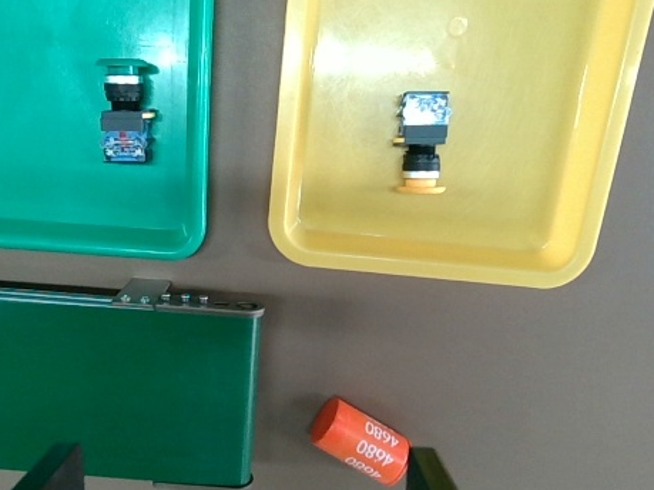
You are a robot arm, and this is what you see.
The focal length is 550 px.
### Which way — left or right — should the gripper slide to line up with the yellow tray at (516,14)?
right

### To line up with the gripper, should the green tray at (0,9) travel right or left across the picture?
right

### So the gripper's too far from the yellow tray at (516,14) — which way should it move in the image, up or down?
up

